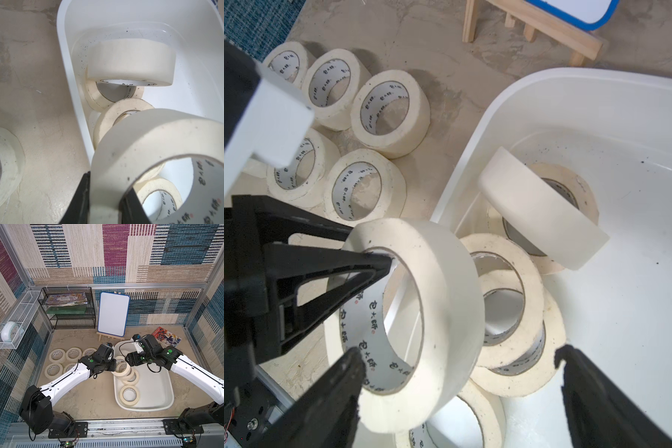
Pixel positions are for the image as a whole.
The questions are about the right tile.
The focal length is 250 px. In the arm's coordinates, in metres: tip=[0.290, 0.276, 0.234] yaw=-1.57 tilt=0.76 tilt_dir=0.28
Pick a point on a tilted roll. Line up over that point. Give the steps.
Tilted roll: at (539, 209)
Where the gripper would land: (511, 317)
Gap right in the picture ≈ 0.034 m
Gap up in the picture ≈ 0.079 m
Picture right, in the arm's axes = (cos(yaw), sin(yaw)) = (cos(-1.57), sin(-1.57)) = (0.001, -1.000)
Picture up, in the arm's axes = (-sin(yaw), cos(yaw)) = (1.000, 0.001)
Move = gap right * picture right + gap up * picture up = 0.034 * (0.001, -1.000) + 0.079 * (1.000, 0.001) = (0.079, -0.034) m
Target = tip + move = (0.290, 0.276) + (0.079, -0.034) = (0.369, 0.242) m
Distance to move = sqrt(0.079^2 + (-0.034)^2) = 0.086 m
Lined up before moving (within 0.02 m)? 0.086 >= 0.02, so no
